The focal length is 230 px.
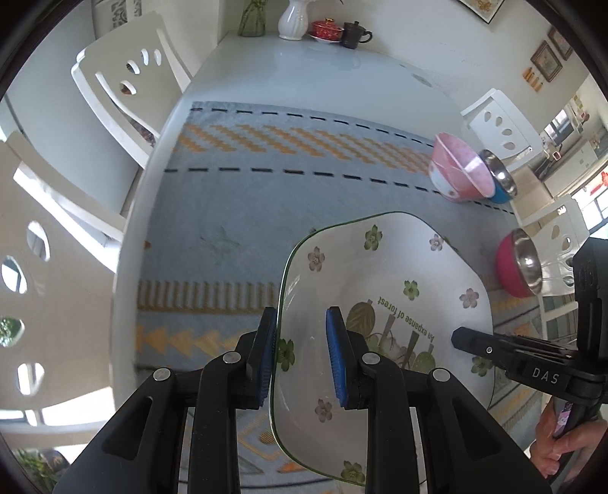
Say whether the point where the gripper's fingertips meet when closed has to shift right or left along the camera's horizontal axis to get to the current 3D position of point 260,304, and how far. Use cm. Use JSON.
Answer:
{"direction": "left", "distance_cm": 3.9}

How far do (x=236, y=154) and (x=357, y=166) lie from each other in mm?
166

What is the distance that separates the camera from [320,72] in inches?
16.74

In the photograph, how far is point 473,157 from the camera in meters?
0.320

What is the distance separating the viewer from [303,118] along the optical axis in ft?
1.081

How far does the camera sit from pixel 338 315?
10.8cm

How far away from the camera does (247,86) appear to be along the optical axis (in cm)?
34.6

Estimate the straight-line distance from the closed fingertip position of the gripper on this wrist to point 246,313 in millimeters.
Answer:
95

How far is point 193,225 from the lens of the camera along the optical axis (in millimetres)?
229

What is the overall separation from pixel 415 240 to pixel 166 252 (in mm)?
232

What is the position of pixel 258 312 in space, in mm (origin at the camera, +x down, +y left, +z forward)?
(55, 40, 211)

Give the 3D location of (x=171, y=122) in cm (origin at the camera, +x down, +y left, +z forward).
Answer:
(-20.2, 20.1, 27.9)

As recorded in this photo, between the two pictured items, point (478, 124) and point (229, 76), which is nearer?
point (229, 76)

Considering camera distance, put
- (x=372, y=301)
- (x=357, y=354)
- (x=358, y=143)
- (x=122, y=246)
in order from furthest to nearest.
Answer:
(x=358, y=143)
(x=122, y=246)
(x=372, y=301)
(x=357, y=354)

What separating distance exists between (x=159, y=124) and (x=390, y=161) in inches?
19.58

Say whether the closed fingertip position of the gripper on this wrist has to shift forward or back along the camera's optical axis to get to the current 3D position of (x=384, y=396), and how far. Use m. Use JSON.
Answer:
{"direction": "back", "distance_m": 0.073}

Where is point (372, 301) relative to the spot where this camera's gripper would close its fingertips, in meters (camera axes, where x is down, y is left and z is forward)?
(-0.002, -0.049, 0.025)

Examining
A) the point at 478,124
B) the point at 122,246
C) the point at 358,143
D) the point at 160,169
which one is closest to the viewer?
the point at 122,246

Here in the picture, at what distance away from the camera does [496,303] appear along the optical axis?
0.275 metres

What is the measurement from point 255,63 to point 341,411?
0.613 meters

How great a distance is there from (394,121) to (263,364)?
1.583 ft

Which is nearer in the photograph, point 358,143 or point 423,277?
point 423,277

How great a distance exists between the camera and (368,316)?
0.494ft

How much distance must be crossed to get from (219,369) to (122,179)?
1272 millimetres

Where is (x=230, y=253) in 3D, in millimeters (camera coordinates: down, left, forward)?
(0, 72, 226)

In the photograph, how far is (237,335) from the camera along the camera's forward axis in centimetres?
19.8

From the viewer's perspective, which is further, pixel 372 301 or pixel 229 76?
pixel 229 76
